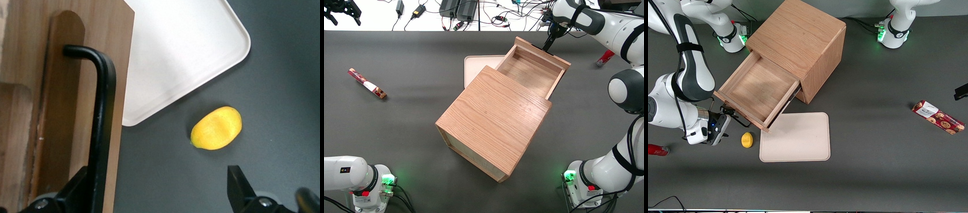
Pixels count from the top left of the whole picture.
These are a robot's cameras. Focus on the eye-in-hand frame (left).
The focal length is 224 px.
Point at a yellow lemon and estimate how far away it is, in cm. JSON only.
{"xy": [215, 128], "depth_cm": 33.0}
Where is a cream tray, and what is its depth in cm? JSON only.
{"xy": [176, 29], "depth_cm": 38.3}
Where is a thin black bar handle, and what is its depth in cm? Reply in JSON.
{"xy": [104, 128], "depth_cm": 12.4}
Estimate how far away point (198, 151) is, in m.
0.375
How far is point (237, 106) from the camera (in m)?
0.362
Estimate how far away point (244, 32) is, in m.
0.354
